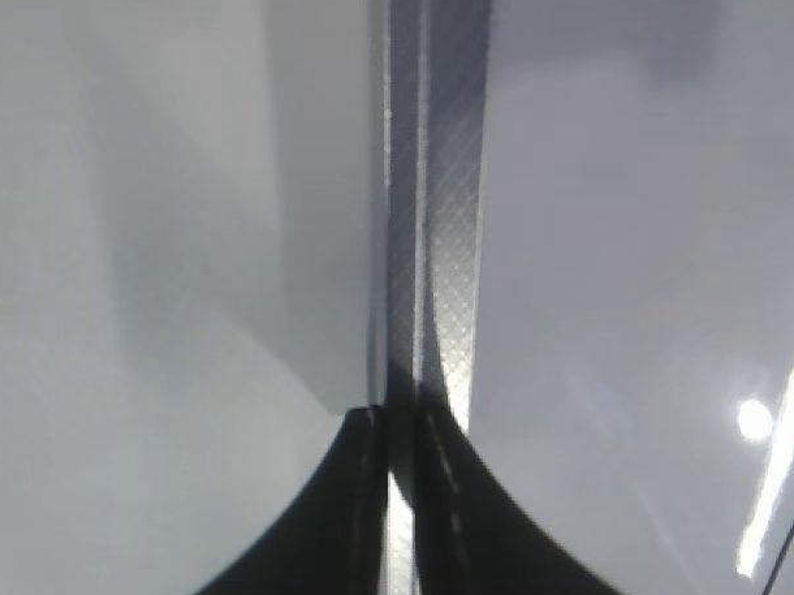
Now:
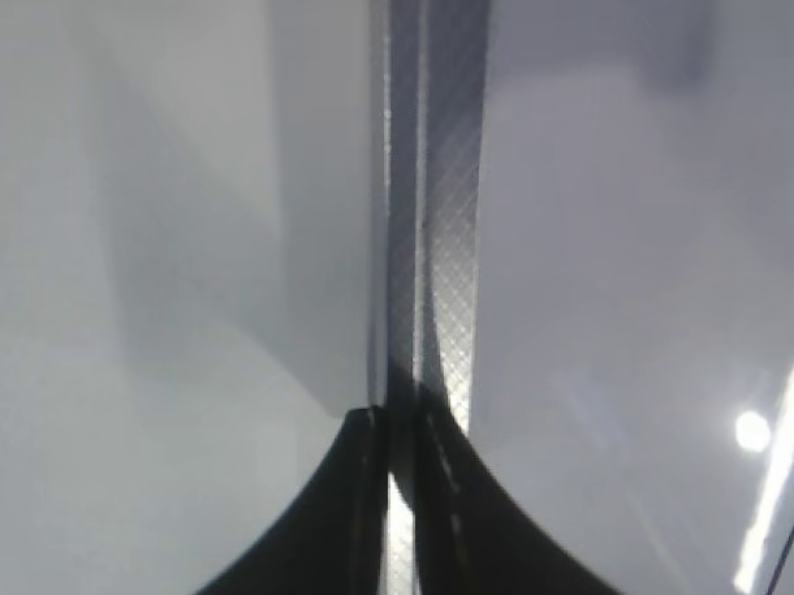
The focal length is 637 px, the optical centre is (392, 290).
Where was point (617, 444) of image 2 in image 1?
[622, 422]
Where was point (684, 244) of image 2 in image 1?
[691, 216]
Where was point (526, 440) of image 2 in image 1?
[529, 418]
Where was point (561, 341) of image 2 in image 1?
[565, 317]
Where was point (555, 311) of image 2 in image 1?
[559, 286]
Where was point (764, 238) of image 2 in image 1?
[774, 211]
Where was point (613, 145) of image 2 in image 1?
[620, 114]
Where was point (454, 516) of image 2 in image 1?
on the gripper
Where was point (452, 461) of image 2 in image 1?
on the gripper
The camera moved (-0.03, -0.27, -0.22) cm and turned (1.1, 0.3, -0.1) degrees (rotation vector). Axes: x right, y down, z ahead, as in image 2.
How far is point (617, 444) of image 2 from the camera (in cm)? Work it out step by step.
In image 1: (622, 422)
Lens distortion: small
Without the rotation = (622, 422) rotated by (-1.1, -0.3, 0.1) degrees = (619, 435)
Parallax in y = 435 − 444 = -9 px, too small to triangulate
Estimated depth ≈ 14.3 cm
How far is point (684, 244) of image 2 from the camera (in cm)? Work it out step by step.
In image 1: (691, 216)
Lens distortion: small
Without the rotation = (691, 216) rotated by (-1.1, -0.3, 0.1) degrees = (686, 229)
Parallax in y = 229 − 244 = -15 px
Pixels from centre = 229 − 290 = -61 px
Depth = (focal length × move down − pixels from centre × move ahead) / parallax = (637 × (-0.27) − (-61) × (-0.22)) / (-15) = (-171.99 − 13.42) / (-15) = -185.41 / (-15) = 12.4 cm
